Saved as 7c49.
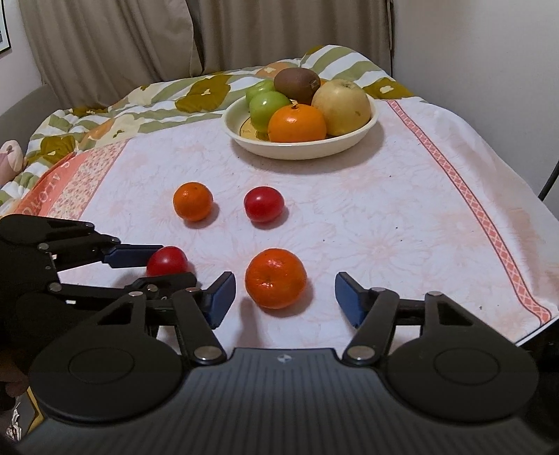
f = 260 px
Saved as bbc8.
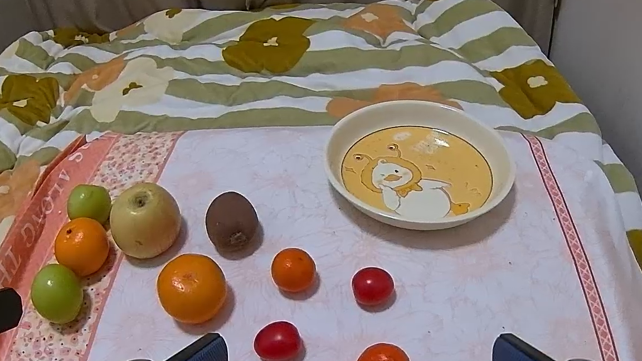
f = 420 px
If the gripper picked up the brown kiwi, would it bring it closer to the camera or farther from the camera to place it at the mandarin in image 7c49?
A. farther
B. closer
B. closer
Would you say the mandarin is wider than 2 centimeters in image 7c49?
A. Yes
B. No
A. Yes
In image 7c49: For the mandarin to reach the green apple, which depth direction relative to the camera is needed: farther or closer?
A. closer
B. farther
B. farther
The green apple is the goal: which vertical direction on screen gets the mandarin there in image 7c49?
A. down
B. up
B. up
